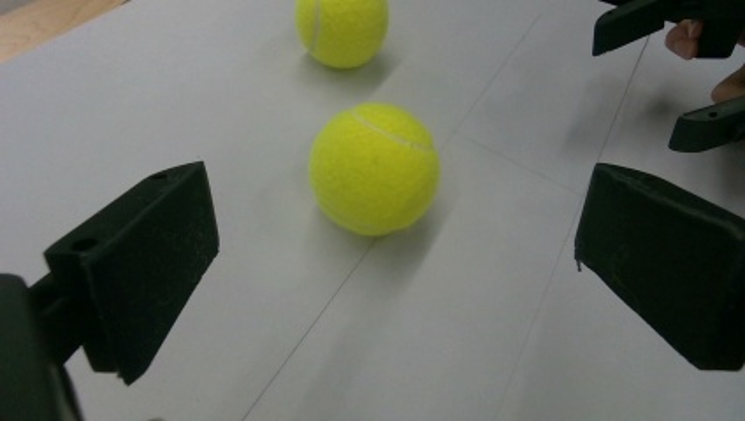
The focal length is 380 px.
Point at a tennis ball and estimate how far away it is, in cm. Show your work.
Position in the image: (373, 153)
Endpoints: (312, 189), (434, 149)
Size in the image = √((434 - 312)² + (189 - 149)²) = 128 px
Actual size ≈ 6.1 cm
Depth = focal length · actual size / size in the image = 380 · 6.1 / 128 = 18.1 cm
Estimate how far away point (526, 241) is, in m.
0.219
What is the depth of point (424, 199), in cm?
18.2
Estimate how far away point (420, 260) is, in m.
0.208
